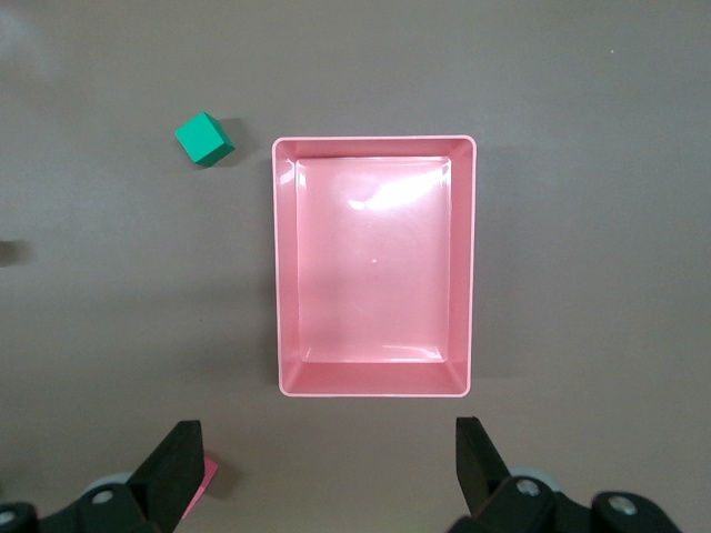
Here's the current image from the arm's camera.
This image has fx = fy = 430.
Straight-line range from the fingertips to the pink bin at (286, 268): 42.0 cm.
